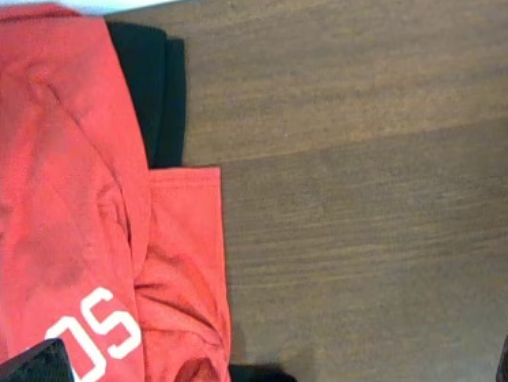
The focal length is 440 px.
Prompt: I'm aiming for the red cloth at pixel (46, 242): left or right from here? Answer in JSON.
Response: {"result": "left"}

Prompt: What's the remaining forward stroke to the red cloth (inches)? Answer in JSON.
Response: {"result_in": 8.5}

